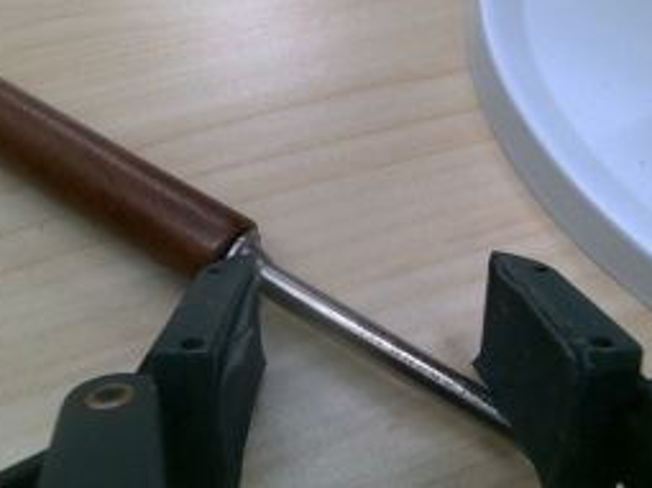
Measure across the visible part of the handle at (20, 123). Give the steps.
Actual size ≈ 1.6 cm
Endpoints: (0, 160), (35, 98)
Size in pixels = √((35 - 0)² + (160 - 98)²) = 71 px
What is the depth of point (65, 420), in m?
0.06
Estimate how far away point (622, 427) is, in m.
0.07
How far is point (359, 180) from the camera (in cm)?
13.2
